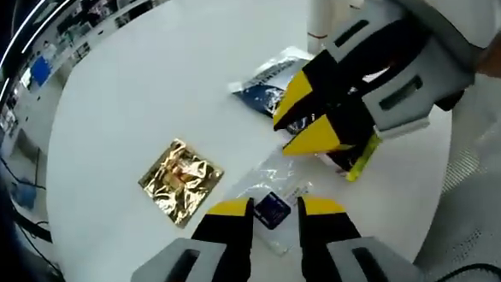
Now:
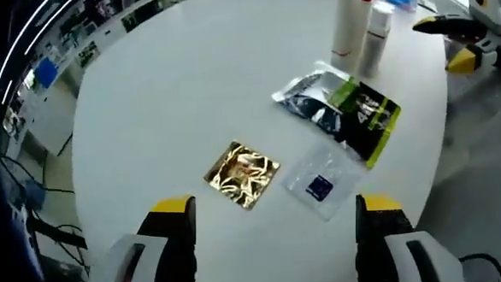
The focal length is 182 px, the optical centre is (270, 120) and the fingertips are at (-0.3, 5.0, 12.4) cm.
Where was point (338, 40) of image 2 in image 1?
[315, 20]
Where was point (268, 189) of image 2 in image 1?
[206, 203]
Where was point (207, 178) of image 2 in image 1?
[142, 183]
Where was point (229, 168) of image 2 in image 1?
[165, 173]
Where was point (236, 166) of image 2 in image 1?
[172, 170]
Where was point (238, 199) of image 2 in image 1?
[171, 213]
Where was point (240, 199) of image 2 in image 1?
[173, 213]
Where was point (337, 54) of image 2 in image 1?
[313, 36]
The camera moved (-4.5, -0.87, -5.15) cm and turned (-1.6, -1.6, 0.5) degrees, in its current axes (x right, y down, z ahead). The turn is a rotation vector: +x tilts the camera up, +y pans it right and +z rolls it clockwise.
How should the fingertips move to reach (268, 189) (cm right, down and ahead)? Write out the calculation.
In image 1: (206, 203)
Lens distortion: too large to triangulate
Depth by eye: about 17.9 cm
Right of the camera: about -0.2 cm
Down from the camera: about 7.1 cm
From the fingertips = (right, down, depth) - fingertips = (-0.2, 7.1, 17.9) - (-0.3, 5.0, 12.4) = (0.1, 2.1, 5.5) cm
Between the fingers? no
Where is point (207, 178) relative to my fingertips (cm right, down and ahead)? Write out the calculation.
In image 1: (142, 183)
Lens distortion: too large to triangulate
Depth by eye: about 19.0 cm
Right of the camera: about -7.2 cm
Down from the camera: about 6.5 cm
From the fingertips = (right, down, depth) - fingertips = (-7.2, 6.5, 19.0) - (-0.3, 5.0, 12.4) = (-6.9, 1.5, 6.6) cm
Between the fingers? no
